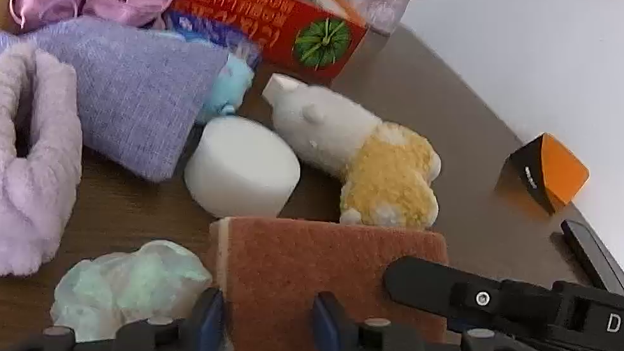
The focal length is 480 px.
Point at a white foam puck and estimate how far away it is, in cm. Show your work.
Location: (241, 165)
Edges: (195, 149), (289, 197)
Apparent span = sqrt((289 - 195)^2 + (197 - 149)^2) = 106 px
Actual span ≈ 5.6 cm
Depth = focal length * actual span / apparent span = 480 * 5.6 / 106 = 25.4 cm
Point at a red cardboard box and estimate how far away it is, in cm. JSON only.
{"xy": [247, 6], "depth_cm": 39.4}
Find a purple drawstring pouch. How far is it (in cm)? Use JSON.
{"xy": [139, 83], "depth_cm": 24.6}
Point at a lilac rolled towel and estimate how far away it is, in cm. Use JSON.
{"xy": [19, 165], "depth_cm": 14.3}
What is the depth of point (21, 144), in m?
0.189
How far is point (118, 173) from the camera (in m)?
0.243
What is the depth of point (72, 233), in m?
0.200
